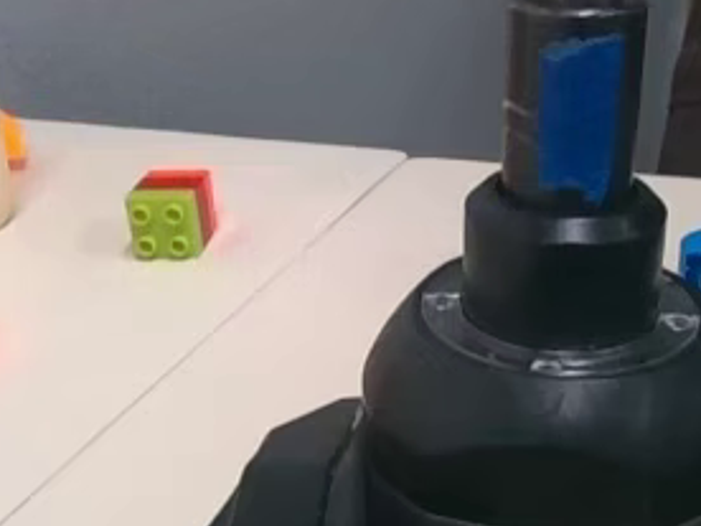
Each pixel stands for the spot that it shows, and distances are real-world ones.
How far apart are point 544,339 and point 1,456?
312 mm

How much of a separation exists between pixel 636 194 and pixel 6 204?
0.526 meters

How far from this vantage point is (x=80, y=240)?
535 millimetres

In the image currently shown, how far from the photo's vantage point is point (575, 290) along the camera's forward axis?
0.245 ft

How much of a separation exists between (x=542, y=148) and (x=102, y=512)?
0.273m

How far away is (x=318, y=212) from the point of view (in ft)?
1.792

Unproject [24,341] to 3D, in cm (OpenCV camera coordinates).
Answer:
(-13.5, 3.4, 43.1)

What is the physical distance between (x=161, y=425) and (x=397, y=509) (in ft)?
0.957

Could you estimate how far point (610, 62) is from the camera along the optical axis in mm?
72

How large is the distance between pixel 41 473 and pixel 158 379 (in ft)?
0.213

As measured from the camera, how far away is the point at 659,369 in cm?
7.5

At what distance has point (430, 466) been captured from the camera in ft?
0.254

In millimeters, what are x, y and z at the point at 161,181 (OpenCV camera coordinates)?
(-92, -39, 508)

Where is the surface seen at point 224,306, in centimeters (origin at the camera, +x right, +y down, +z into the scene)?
(-5.4, 2.0, 44.8)

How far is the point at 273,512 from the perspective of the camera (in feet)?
0.242

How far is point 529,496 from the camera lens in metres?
0.073

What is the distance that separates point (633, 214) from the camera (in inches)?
2.98
